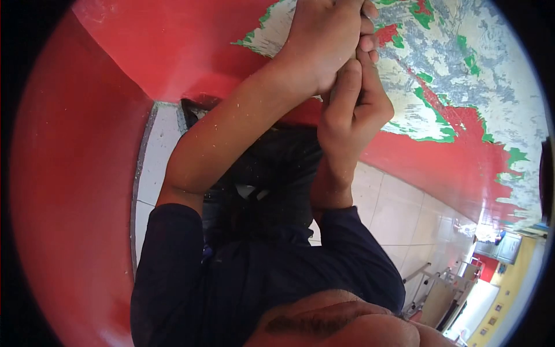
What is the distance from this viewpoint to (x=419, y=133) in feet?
1.139

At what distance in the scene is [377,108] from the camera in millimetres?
134

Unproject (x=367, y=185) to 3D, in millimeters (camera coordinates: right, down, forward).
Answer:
(499, 25, 954)

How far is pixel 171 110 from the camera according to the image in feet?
2.031

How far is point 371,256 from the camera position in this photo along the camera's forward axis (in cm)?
23.3

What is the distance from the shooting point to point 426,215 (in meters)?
1.293

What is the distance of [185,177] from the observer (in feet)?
0.673

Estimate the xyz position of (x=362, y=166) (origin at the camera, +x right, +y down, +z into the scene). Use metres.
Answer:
(0.445, -0.079, 0.924)

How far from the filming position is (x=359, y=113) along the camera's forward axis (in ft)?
0.468

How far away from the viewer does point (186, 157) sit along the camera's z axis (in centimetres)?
19.3

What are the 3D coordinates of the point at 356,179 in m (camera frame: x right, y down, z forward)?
(0.405, -0.008, 0.913)

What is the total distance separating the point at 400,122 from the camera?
347 millimetres
